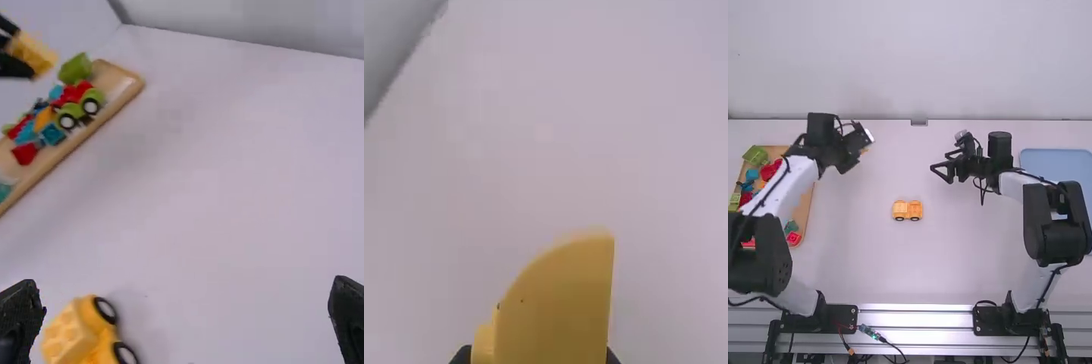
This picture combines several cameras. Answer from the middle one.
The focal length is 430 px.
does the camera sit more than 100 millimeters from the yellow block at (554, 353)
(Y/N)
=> N
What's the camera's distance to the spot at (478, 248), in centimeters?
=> 28.6 centimeters
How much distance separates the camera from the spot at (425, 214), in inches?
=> 12.1 inches
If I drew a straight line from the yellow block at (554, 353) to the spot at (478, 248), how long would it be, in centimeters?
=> 21.9 centimeters
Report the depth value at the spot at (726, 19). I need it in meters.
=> 0.265 meters
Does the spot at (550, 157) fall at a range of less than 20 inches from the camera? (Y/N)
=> Y
